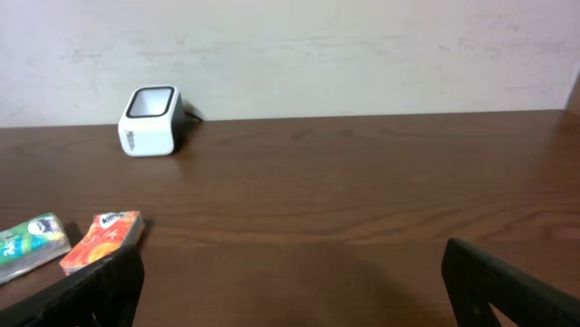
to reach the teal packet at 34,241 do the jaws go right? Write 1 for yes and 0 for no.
0
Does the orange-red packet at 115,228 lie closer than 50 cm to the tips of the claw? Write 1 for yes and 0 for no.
1
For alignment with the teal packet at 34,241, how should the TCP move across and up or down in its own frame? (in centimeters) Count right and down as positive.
-25.9, 12.6
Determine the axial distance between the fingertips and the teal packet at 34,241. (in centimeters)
16.4
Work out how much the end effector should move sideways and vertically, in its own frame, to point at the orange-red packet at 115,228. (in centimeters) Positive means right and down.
-18.1, 11.9
